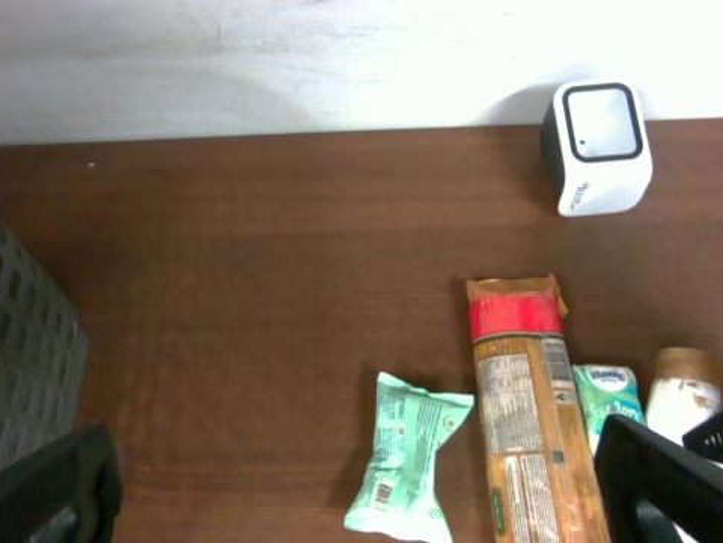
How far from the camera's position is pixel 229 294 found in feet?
1.703

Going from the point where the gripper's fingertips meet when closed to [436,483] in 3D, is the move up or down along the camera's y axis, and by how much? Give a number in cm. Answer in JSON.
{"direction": "down", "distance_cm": 14.8}

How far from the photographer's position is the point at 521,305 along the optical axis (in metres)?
0.456

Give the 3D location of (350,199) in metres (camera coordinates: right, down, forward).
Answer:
(-0.014, -0.083, 0.572)

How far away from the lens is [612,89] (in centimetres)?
51.3

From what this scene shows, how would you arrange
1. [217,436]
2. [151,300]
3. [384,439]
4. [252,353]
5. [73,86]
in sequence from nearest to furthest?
[384,439]
[217,436]
[252,353]
[151,300]
[73,86]

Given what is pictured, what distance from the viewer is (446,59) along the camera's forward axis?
1.758ft

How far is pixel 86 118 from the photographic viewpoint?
2.012ft

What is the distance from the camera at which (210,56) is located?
1.758ft

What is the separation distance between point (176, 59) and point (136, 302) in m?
0.270

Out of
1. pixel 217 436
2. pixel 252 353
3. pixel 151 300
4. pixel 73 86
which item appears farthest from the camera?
pixel 73 86

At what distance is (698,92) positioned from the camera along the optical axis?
57.1cm

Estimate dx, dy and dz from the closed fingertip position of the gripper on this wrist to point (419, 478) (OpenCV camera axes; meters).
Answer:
(0.047, 0.132, 0.295)

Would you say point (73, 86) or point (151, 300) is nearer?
point (151, 300)

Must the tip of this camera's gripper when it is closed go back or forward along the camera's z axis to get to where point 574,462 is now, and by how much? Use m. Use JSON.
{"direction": "forward", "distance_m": 0.294}

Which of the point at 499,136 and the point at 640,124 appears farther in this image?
the point at 499,136

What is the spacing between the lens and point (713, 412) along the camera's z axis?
39.3cm

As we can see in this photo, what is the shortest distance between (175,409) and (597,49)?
0.569m

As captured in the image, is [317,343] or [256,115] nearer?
[317,343]

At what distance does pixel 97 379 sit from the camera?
0.480m

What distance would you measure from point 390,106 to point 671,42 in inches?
12.03

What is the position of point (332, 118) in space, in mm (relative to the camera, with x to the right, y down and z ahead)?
(-37, -191, 612)

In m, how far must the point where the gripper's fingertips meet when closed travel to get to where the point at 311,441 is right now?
0.369

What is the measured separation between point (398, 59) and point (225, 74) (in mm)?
197

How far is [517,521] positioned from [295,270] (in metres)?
0.313

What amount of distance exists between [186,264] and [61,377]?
16.5cm

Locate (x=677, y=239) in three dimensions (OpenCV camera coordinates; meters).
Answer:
(0.341, -0.035, 0.525)
